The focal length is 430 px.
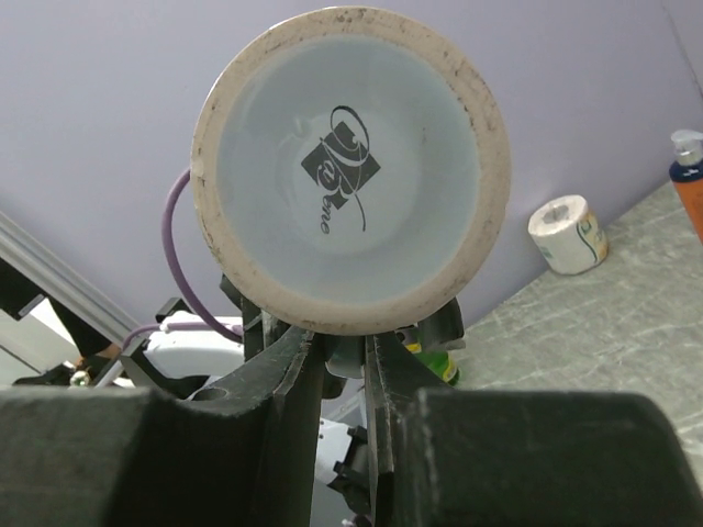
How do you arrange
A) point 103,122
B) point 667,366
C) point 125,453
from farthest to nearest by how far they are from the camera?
point 103,122 > point 667,366 > point 125,453

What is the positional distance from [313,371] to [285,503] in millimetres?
34

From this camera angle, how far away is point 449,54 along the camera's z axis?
78mm

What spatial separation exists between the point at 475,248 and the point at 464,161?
1.7cm

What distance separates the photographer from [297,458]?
80mm

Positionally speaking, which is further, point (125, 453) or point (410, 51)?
point (410, 51)

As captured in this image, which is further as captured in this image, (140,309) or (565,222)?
(140,309)

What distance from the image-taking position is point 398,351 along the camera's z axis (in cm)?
9.8

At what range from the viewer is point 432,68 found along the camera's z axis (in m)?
0.079

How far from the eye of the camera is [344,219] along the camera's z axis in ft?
0.294

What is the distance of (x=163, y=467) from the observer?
1.41 inches

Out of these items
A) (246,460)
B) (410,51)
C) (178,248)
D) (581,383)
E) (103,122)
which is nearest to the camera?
(246,460)

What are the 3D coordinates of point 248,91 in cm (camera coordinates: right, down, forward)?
(-2.1, -3.3, 8.3)

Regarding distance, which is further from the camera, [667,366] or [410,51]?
[667,366]

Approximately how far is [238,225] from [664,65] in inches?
34.39

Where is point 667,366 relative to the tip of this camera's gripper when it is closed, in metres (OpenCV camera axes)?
(0.374, 0.107, 0.363)

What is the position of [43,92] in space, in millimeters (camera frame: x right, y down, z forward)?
(-469, -250, 632)

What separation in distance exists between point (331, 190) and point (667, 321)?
0.624 metres

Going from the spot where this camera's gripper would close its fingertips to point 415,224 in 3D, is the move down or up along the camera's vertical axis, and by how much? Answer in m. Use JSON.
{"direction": "up", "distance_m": 0.026}

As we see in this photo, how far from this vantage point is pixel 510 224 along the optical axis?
0.778 m

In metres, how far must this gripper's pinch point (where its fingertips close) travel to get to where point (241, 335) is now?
0.292

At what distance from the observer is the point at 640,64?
2.304ft

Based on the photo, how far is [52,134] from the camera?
0.653m

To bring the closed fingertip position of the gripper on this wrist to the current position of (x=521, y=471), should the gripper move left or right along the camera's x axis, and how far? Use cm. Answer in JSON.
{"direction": "right", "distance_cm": 1.7}

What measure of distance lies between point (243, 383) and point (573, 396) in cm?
6.1

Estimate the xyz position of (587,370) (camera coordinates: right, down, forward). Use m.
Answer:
(0.307, 0.148, 0.579)

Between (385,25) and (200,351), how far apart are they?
415mm
